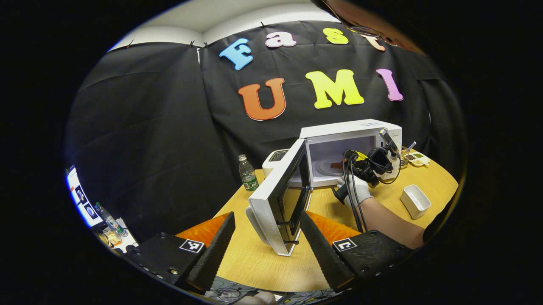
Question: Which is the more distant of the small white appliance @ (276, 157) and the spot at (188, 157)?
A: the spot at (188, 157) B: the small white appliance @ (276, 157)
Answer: A

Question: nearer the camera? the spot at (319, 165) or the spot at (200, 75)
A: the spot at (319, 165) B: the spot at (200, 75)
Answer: A

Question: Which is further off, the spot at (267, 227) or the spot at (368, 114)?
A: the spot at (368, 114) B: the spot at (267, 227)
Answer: A

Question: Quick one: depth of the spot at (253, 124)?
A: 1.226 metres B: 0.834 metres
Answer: B

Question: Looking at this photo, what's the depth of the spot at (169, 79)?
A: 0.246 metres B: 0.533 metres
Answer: B

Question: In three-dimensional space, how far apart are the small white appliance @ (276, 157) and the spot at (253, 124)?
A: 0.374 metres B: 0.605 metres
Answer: A

